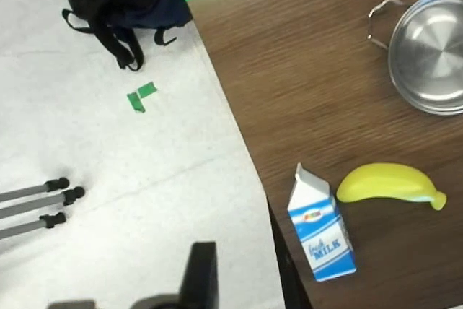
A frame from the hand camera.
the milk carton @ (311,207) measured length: 10.9 centimeters.
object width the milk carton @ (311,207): 4.3 centimeters.
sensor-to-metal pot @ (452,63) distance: 45.8 centimeters.
